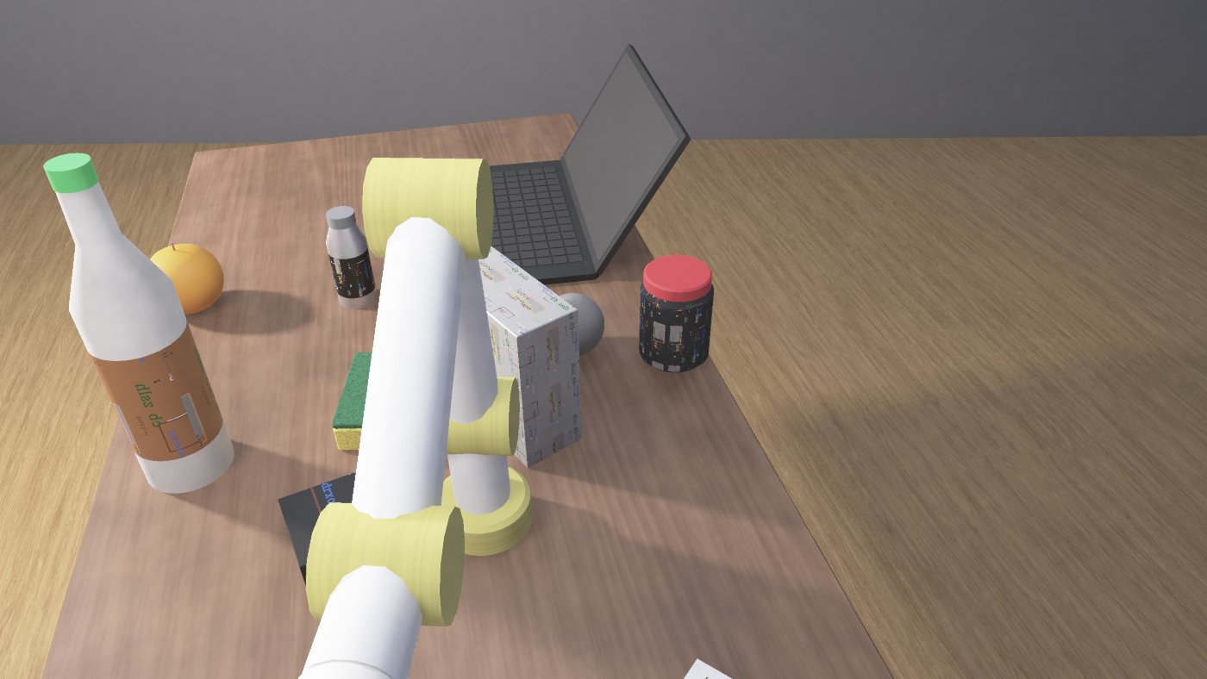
Distance to pixel <1011, 139> exceeds distance to the laptop seen at <590, 182> by how much? -> By about 233 cm.
Is the jar seen at <676, 313> or the bottle seen at <139, 340> the nearer one? -> The bottle is closer.
How far does the camera sit from pixel <542, 235>? -> 110 cm or so.
What's the depth of pixel <122, 72> in this frame? -> It's about 333 cm away.
What's the z-distance of pixel <761, 166> from the camera? -> Depth: 329 cm.
Is the distance from the camera to pixel <1160, 609> greater than the distance to pixel <571, 199>? -> yes
I'd like the distance from the camera to pixel <763, 383>. -> Approximately 226 cm.
dist the laptop seen at <590, 182> to the jar seen at <676, 313>? -> ~36 cm
